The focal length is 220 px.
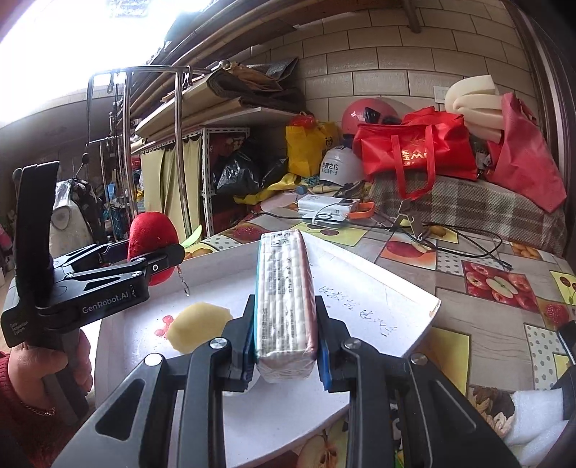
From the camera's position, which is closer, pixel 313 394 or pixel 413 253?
pixel 313 394

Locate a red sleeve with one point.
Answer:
[21,425]

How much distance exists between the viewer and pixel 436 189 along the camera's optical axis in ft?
1.74

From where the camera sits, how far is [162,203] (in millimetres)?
1347

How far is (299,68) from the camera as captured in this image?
3.096ft

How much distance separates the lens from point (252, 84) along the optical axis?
759 mm

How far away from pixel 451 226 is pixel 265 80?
93.4 cm

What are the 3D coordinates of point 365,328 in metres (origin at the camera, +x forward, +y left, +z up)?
(0.210, -0.084, -0.087)

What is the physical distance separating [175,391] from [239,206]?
3.910 ft

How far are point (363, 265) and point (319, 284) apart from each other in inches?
2.48

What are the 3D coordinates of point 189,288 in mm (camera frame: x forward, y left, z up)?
(283, 132, -61)

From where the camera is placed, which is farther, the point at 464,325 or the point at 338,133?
the point at 338,133

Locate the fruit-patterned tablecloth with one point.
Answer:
[482, 324]

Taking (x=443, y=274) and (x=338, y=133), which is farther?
(x=338, y=133)

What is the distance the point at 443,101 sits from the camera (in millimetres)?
613

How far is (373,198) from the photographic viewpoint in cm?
67.5

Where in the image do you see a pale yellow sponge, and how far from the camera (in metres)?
(198, 325), 0.184 metres

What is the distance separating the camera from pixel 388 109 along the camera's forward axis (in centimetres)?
65.8

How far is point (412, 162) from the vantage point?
1.742ft

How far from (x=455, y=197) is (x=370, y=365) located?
2.172 ft
